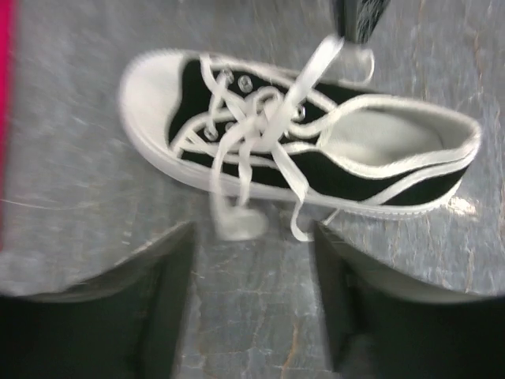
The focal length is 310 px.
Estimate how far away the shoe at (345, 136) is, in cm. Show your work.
Actual size ≈ 21.6 cm
Endpoints: (139, 153), (479, 125)
Apparent size = √((479 - 139)² + (153 - 125)²) = 341 px
Depth = focal length × actual size / apparent size = 310 × 21.6 / 341 = 19.6 cm
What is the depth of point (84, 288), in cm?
7.3
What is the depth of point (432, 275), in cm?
23.3
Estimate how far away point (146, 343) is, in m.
0.087
